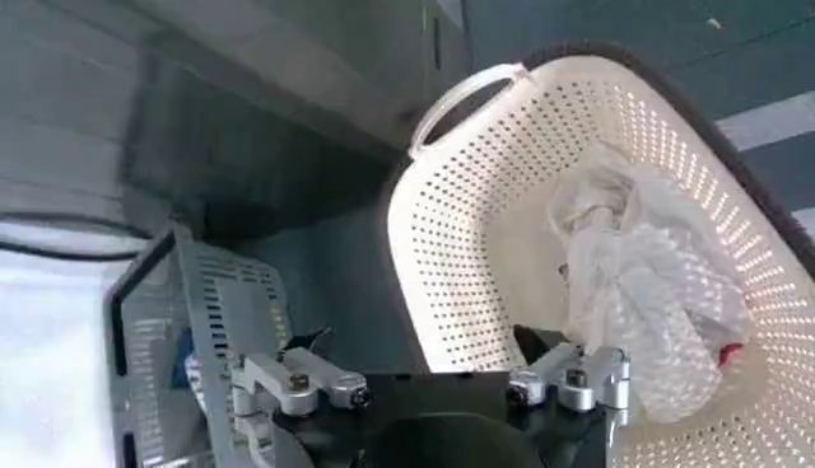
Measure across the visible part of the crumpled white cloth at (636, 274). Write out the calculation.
True size ~ 25.7 cm
Edge pixels: (555, 186), (722, 367)
Apparent size = sqrt((722 - 555)**2 + (367 - 186)**2) = 246 px
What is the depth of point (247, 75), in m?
0.344
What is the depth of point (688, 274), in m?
0.383
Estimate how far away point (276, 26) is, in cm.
34.2
